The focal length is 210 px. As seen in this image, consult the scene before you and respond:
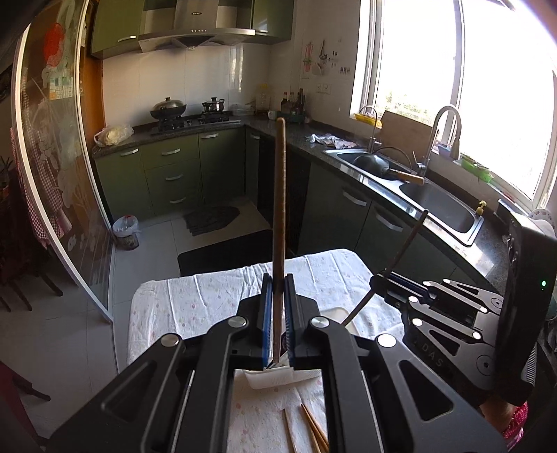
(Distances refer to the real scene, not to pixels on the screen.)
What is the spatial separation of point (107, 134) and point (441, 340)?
74.11 inches

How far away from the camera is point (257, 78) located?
6.128 ft

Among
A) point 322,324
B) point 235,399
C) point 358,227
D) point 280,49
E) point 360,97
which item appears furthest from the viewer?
point 280,49

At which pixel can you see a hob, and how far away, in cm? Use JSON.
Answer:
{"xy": [195, 122], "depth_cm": 154.6}

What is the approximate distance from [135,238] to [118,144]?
75.4 centimetres

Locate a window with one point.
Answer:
[487, 87]

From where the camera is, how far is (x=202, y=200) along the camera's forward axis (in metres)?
1.838

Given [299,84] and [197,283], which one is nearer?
[197,283]

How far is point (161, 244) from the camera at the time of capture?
5.050 ft

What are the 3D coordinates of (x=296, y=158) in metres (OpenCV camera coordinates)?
(0.108, -0.382, 1.121)

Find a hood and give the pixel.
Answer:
(195, 31)

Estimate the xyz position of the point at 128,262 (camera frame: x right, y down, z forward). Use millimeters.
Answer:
(-1129, 258, 1345)

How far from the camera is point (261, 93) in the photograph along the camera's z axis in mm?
1920

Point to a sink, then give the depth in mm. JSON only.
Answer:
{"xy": [434, 206], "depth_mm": 843}

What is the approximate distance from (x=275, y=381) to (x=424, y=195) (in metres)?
1.049

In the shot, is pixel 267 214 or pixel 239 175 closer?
pixel 267 214

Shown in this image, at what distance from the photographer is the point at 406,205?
2.151ft

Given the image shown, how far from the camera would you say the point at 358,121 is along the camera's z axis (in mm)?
1295

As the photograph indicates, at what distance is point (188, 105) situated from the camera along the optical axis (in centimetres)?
170.1

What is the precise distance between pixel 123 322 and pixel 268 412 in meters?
1.196

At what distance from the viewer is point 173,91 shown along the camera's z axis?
1545 mm
